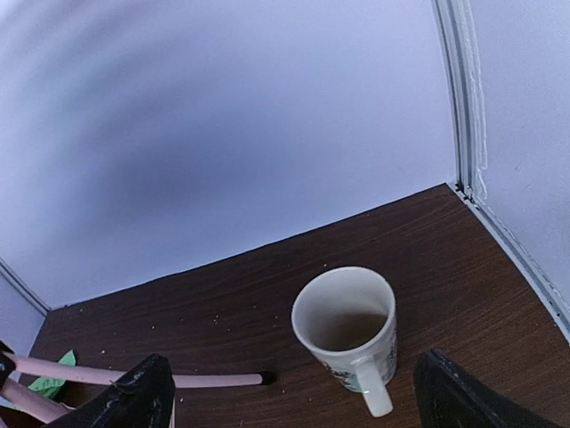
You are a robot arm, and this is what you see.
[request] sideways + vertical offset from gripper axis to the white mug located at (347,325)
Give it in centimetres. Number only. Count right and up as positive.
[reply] (6.1, -14.4)
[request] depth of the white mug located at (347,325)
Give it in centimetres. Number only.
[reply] 30.2
